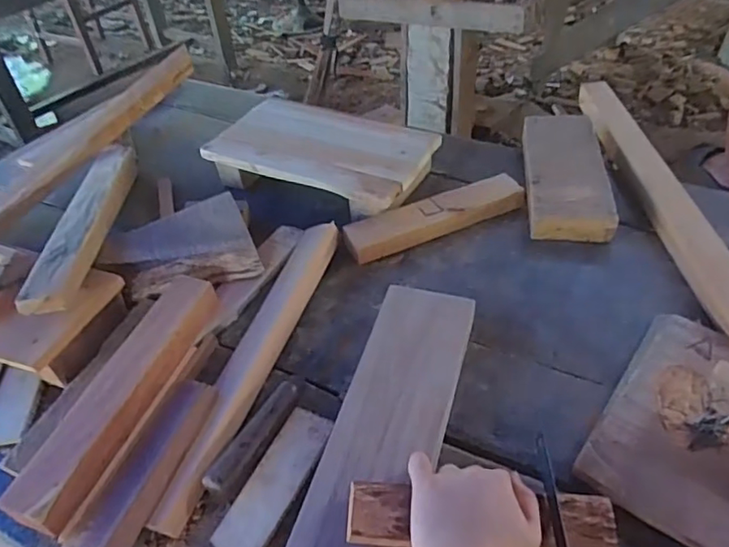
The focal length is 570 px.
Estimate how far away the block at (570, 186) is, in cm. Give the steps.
Edges: (570, 114), (570, 241)
Actual size ~ 18.2 cm
Size in pixels = 241 - 114 = 127 px
Distance from the camera = focal length * actual size / size in pixels = 570 * 18.2 / 127 = 81.7 cm
